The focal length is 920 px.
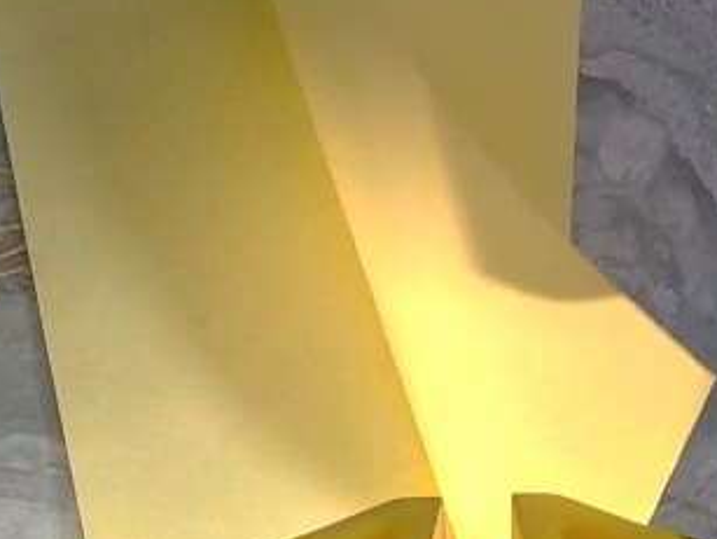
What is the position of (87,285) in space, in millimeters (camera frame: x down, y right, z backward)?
(2, -34, -121)

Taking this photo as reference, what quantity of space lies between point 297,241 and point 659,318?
113 millimetres

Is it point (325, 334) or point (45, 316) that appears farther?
point (325, 334)

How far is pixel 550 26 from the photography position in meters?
0.164

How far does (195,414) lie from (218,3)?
5.7 centimetres

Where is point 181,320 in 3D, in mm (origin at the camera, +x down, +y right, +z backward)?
(7, -24, -129)

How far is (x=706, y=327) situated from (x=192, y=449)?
0.146m

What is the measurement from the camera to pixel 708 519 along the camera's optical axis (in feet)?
0.833

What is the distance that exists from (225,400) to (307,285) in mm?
20

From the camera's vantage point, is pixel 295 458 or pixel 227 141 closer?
pixel 227 141

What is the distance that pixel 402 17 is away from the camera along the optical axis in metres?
0.143

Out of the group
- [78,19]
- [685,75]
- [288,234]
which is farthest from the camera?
[685,75]

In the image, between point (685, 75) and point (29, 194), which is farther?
point (685, 75)

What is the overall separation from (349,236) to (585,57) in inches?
2.73

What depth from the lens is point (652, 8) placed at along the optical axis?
0.184 m

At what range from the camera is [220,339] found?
0.133m

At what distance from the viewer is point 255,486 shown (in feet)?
0.470

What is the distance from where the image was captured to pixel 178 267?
0.127 metres

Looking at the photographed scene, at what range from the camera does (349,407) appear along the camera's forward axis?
0.480 feet

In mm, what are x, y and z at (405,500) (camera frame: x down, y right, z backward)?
(22, 5, -89)

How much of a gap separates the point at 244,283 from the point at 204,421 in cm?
2.1

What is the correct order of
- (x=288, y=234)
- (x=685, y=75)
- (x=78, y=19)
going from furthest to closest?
(x=685, y=75), (x=288, y=234), (x=78, y=19)

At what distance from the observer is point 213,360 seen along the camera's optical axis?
0.438 feet
